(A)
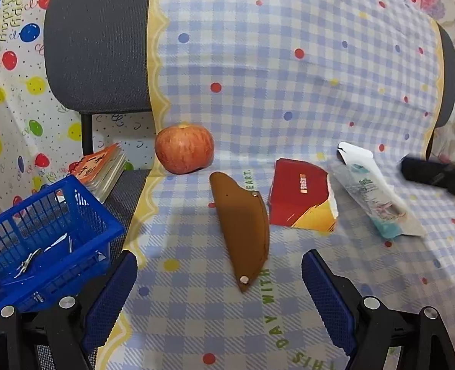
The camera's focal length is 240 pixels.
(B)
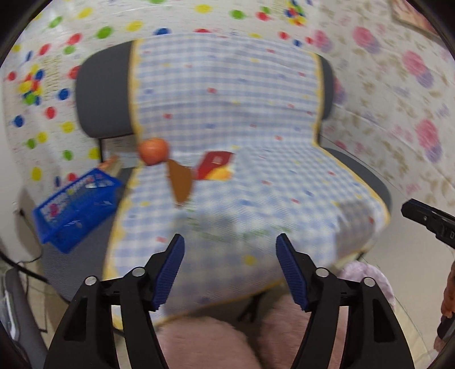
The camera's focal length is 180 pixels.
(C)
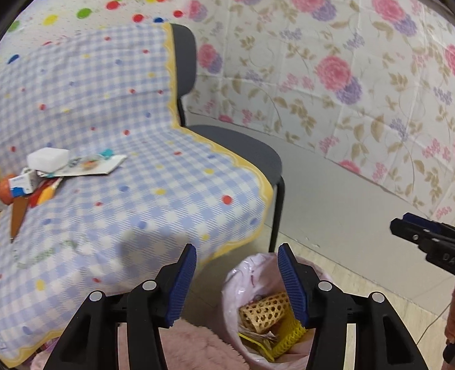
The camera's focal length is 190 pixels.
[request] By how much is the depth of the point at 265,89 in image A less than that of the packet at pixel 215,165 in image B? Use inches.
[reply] 2.2 inches
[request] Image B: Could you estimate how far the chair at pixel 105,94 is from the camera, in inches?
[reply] 12.2 inches
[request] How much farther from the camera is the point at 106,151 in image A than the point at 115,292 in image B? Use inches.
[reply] 10.0 inches
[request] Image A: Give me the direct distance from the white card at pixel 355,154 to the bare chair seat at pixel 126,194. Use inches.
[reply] 15.3 inches
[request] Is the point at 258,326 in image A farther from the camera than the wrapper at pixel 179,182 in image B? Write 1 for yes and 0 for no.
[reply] 0
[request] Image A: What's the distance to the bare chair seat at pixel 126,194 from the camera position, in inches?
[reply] 11.3 inches
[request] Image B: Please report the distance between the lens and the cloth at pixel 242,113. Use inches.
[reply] 17.6 inches
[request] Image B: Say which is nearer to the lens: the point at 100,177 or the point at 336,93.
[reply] the point at 100,177
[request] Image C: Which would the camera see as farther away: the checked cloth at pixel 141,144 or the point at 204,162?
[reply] the checked cloth at pixel 141,144
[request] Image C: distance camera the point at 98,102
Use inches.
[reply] 14.3 inches
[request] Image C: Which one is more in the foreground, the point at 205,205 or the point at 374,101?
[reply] the point at 205,205
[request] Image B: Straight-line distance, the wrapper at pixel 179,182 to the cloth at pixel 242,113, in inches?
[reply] 10.4 inches
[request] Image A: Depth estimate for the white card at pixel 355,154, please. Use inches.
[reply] 15.4 inches
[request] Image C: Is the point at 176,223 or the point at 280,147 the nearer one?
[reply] the point at 176,223
